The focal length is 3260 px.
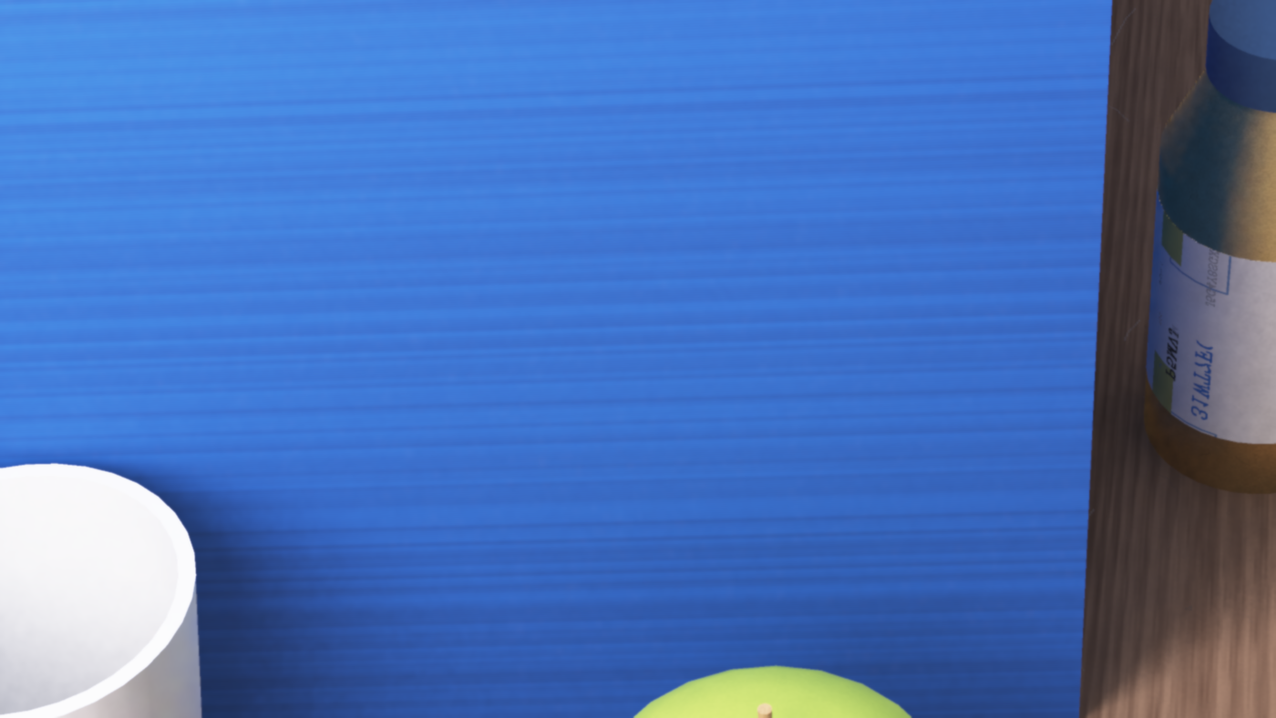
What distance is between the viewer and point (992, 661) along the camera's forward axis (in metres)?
0.644

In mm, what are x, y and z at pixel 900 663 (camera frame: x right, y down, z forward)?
(52, 60, 645)

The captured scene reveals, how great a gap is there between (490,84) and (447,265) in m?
0.041

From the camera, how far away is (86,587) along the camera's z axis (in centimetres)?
62.2

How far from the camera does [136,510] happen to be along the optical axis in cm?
60.3

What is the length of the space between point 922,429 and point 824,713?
0.205 feet

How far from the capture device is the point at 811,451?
1.991 ft

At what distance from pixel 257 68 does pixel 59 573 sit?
12.3cm

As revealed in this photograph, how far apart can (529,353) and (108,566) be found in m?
0.093

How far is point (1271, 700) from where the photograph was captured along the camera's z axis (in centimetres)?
65.7

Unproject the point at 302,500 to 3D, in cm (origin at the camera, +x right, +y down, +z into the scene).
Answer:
(-6.4, 2.7, 61.9)

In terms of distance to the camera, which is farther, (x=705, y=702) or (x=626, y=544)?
(x=626, y=544)

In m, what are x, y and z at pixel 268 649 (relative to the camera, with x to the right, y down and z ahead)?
(-0.073, 0.058, 0.647)

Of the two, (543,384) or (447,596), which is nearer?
(543,384)

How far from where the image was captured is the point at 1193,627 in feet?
2.209

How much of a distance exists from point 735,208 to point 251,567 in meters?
0.130

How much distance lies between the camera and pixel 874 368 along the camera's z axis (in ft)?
1.944

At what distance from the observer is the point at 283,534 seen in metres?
0.625

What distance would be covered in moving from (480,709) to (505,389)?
0.088 m

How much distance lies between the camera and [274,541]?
626 mm
